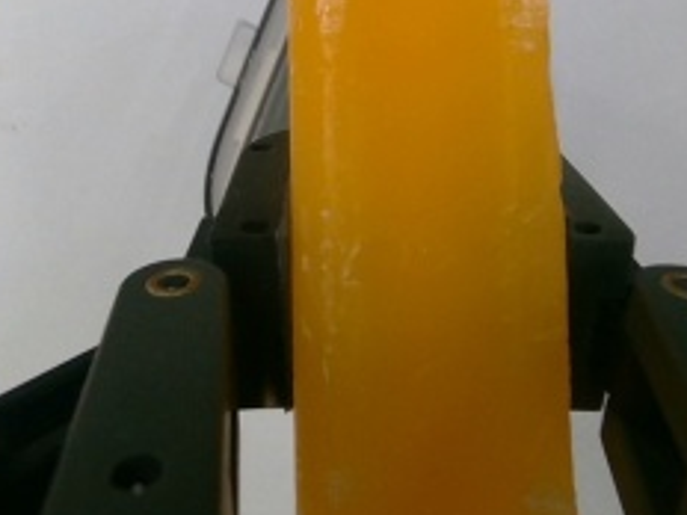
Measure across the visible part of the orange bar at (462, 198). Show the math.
Real span ≈ 3.2 cm
Edge pixels: (294, 204), (558, 196)
Apparent span = sqrt((558 - 294)^2 + (204 - 196)^2) = 264 px
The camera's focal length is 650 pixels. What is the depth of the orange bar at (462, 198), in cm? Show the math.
Distance = focal length * real span / apparent span = 650 * 3.2 / 264 = 7.9 cm
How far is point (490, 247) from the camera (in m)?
0.076
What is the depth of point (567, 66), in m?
0.246
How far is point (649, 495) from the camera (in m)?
0.070
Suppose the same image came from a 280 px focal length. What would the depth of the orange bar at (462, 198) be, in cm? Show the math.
Distance = focal length * real span / apparent span = 280 * 3.2 / 264 = 3.4 cm
